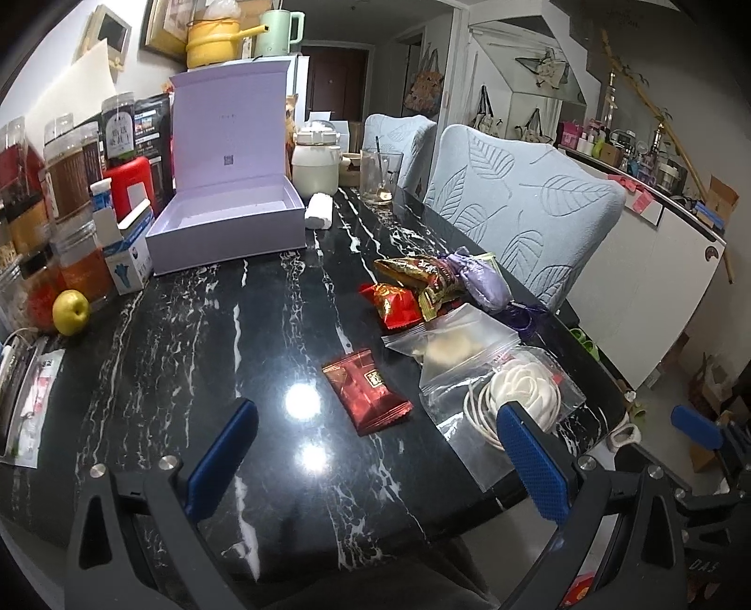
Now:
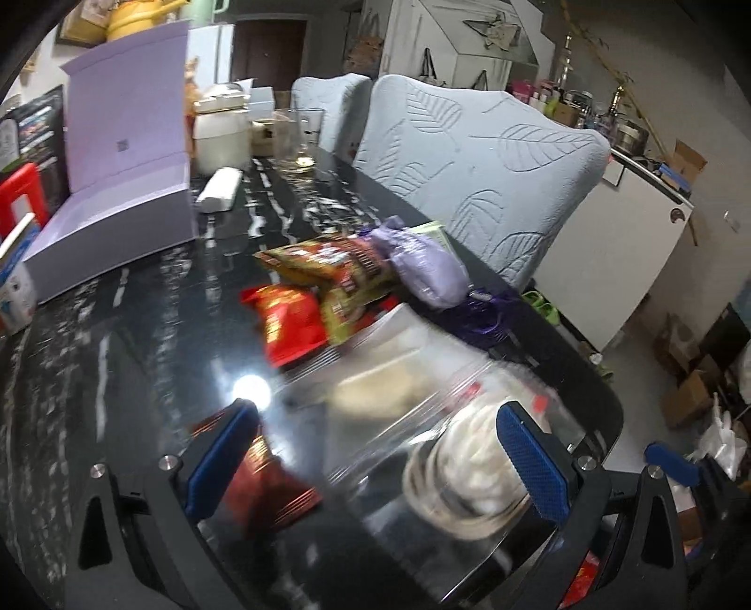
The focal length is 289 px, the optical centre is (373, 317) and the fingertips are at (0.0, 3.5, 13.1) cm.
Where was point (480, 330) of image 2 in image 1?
[517, 328]
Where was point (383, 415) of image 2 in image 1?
[452, 363]
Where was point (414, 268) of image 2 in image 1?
[475, 281]
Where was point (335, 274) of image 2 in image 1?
[429, 278]
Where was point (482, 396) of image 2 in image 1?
[514, 361]
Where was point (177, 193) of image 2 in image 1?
[297, 210]
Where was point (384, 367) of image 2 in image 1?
[453, 337]
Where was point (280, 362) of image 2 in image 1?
[391, 327]
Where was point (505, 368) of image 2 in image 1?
[530, 350]
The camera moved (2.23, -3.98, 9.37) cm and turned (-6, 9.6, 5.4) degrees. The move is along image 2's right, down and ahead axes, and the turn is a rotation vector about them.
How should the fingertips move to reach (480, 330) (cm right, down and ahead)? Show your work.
In image 1: (517, 328)
Lens distortion: small
With the camera's turn undone = (517, 328) rotated by (6, -9.6, -5.4) degrees = (460, 287)
Shift in y = 287 - 330 = -43 px
Pixels from centre = 287 - 317 = -30 px
Depth = (focal length * move down - pixels from centre * move ahead) / shift = (289 * (-3.98) - (-30) * 9.37) / (-43) = (-1150.22 - (-281.1)) / (-43) = -869.12 / (-43) = 20.2 cm
Right of the camera: about 7.8 cm
Down from the camera: about 1.0 cm
From the fingertips = (right, down, depth) - fingertips = (7.8, 1.0, 20.2) - (0.0, 3.5, 13.1) = (7.8, -2.5, 7.1) cm
Between the fingers? no
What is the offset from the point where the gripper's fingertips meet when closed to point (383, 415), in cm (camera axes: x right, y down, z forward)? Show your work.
In image 1: (452, 363)
Lens distortion: small
With the camera's turn undone = (452, 363) rotated by (6, -9.6, -5.4) degrees = (404, 326)
Shift in y = 326 - 415 = -89 px
Pixels from centre = 326 - 317 = 9 px
Depth = (focal length * move down - pixels from centre * move ahead) / shift = (289 * (-3.98) - 9 * 9.37) / (-89) = (-1150.22 - 84.33) / (-89) = -1234.55 / (-89) = 13.9 cm
Right of the camera: about 0.5 cm
Down from the camera: about 4.9 cm
From the fingertips = (right, down, depth) - fingertips = (0.5, 4.9, 13.9) - (0.0, 3.5, 13.1) = (0.5, 1.4, 0.8) cm
Between the fingers? maybe
